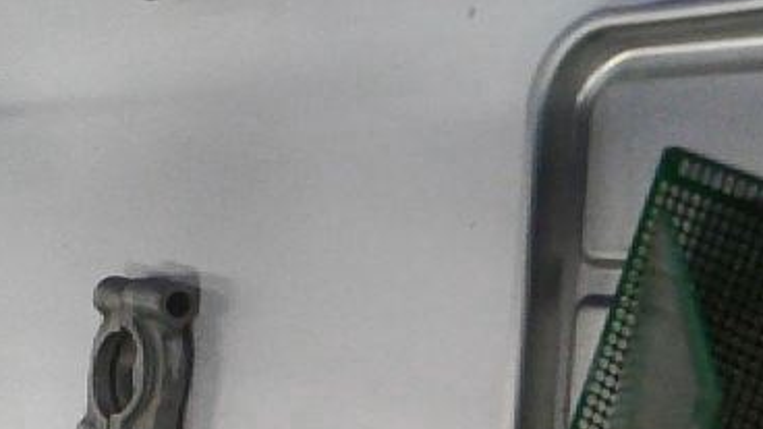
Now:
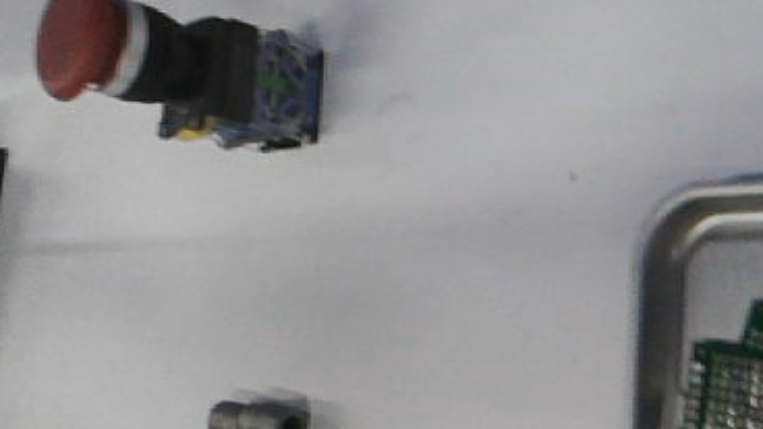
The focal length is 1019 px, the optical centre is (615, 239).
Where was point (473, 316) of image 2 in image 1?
[366, 176]
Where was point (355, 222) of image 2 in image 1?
[243, 75]
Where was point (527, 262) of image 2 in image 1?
[423, 113]
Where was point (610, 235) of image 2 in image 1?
[512, 78]
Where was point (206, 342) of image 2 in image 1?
[96, 214]
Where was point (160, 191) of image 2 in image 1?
[48, 48]
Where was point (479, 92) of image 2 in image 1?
out of view
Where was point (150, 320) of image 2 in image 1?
[41, 190]
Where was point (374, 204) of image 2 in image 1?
[262, 53]
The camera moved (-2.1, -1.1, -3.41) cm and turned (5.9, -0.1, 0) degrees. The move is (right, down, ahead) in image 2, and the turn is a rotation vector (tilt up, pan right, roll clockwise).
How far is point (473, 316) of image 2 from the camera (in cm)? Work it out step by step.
Same point in image 1: (366, 176)
Lens distortion: small
Without the rotation = (366, 176) rotated by (-5.9, 0.1, 0) degrees = (368, 281)
Disparity in x = 368 - 473 = -105 px
Pixels from centre = 368 - 615 = -247 px
Depth = (focal length * move right - pixels from centre * move ahead) / disparity = (1019 * (-2.1) - (-247) * (-3.41)) / (-105) = (-2139.9 - 842.27) / (-105) = -2982.17 / (-105) = 28.4 cm
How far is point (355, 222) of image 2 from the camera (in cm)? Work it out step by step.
Same point in image 1: (243, 75)
Lens distortion: small
Without the rotation = (243, 75) rotated by (-5.9, 0.1, 0) degrees = (249, 181)
Disparity in x = 249 - 355 = -106 px
Pixels from centre = 249 - 615 = -366 px
Depth = (focal length * move right - pixels from centre * move ahead) / disparity = (1019 * (-2.1) - (-366) * (-3.41)) / (-106) = (-2139.9 - 1248.06) / (-106) = -3387.96 / (-106) = 32.0 cm
